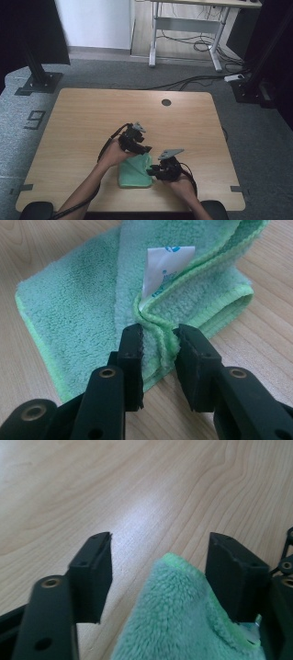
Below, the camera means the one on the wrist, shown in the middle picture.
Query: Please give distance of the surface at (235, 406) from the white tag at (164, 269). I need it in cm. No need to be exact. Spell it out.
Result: Six centimetres.
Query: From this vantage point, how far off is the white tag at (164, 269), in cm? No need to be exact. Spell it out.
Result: Nine centimetres.
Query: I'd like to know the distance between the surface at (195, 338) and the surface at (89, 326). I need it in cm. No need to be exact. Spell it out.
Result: Seven centimetres.
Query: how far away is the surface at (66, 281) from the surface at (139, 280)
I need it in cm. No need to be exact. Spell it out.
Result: Seven centimetres.
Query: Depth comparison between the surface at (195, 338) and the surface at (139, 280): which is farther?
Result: The surface at (139, 280).
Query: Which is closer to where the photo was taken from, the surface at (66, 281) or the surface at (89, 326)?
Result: The surface at (89, 326).
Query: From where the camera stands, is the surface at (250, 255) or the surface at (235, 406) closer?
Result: The surface at (235, 406).
